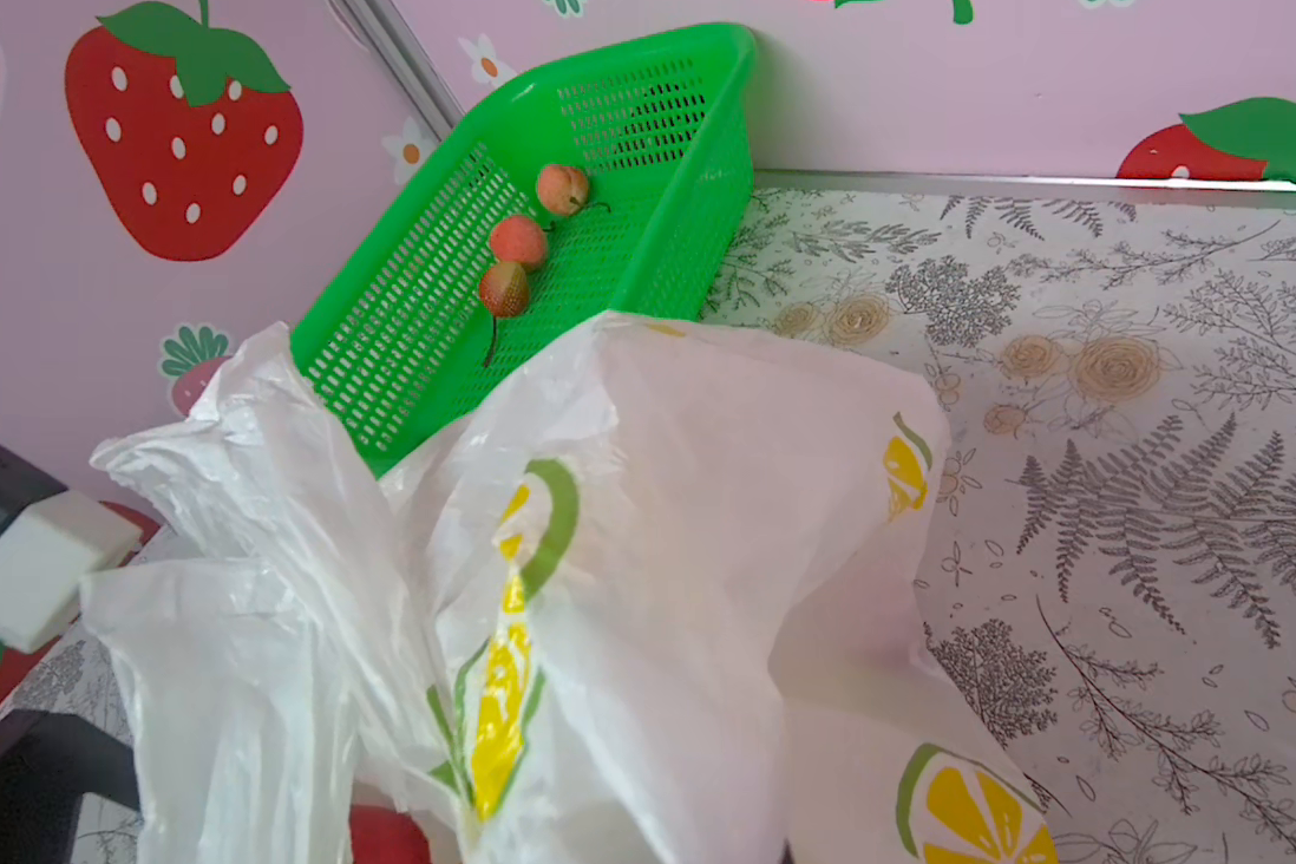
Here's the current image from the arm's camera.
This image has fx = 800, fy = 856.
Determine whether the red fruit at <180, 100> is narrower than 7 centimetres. no
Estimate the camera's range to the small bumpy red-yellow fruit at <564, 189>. roughly 65.2 centimetres
